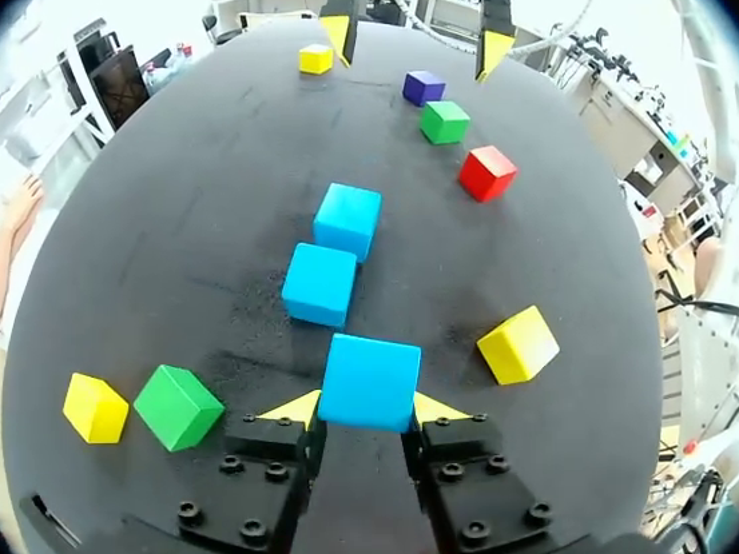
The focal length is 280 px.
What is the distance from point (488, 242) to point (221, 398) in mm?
198

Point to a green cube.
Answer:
[175,406]

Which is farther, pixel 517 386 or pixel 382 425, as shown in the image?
pixel 517 386

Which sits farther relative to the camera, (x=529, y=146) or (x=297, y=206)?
(x=529, y=146)

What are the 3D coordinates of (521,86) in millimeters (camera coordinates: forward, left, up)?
(356, -269, 339)

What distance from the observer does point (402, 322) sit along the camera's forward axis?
0.512 feet

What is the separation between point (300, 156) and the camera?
0.204 m

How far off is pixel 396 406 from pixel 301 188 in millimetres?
159

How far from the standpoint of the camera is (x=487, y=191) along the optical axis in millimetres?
191

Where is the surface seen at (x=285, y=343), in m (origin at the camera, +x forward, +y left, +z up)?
(0.143, 0.045, -0.036)

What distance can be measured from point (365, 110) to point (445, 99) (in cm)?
10.9

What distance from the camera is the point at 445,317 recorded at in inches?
6.31

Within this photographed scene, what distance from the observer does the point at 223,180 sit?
0.615 ft

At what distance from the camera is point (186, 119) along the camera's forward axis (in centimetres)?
22.4

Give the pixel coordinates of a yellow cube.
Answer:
(96, 406)

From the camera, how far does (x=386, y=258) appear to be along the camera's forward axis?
0.172 metres

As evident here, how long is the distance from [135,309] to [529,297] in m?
0.268

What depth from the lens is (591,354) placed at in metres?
0.160
